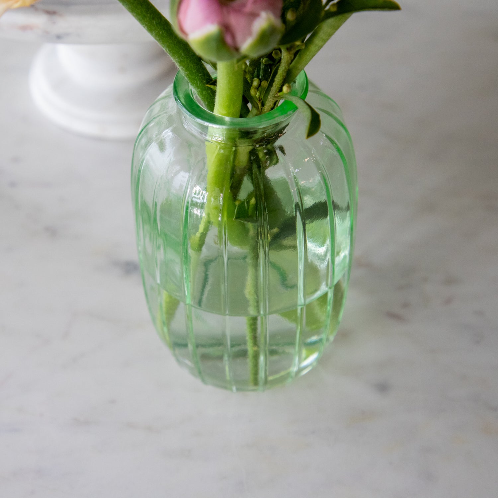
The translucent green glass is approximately 9.7 cm in width.
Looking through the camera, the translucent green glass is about 41.9 cm away.
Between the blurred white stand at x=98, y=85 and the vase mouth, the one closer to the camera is the vase mouth.
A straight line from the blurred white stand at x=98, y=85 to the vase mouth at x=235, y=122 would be 26.9 cm long.
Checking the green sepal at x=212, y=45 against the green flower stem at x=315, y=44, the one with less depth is the green sepal.
